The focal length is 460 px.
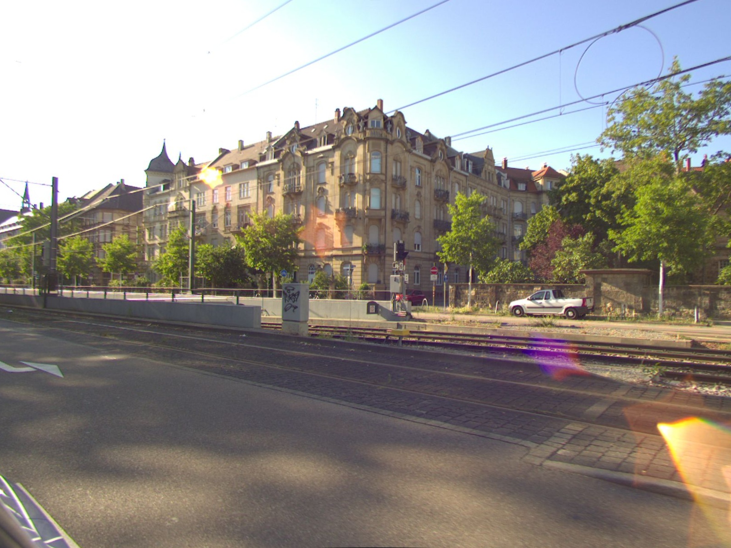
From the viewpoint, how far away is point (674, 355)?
421 inches

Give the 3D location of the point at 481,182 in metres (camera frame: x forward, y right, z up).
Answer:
(63.63, 16.32, 12.44)

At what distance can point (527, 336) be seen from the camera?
15305 mm

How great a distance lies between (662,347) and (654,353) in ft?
4.80

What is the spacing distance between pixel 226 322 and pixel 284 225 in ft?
90.1

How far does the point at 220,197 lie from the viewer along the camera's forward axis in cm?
6287

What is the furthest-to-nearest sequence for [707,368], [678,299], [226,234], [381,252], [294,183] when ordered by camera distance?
[226,234] > [294,183] > [381,252] > [678,299] > [707,368]

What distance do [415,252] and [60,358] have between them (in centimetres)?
4366

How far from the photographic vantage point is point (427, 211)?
173 ft

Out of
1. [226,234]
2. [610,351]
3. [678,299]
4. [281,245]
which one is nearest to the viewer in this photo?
[610,351]

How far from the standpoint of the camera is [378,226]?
4638 centimetres

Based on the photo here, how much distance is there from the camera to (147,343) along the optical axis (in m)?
11.1

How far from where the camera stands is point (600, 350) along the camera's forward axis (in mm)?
11740

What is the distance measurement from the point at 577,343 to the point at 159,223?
7264cm

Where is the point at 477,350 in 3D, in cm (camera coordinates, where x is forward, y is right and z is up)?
(1232, 305, -203)

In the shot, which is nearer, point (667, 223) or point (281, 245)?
point (667, 223)

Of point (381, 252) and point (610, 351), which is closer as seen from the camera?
point (610, 351)

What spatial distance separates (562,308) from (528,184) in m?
54.2

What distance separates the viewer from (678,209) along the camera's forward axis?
20.2 meters

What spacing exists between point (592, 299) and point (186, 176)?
6178 centimetres

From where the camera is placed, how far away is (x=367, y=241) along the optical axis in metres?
46.2

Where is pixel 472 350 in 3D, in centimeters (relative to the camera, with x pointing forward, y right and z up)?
(1239, 291, -203)

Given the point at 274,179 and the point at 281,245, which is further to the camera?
the point at 274,179
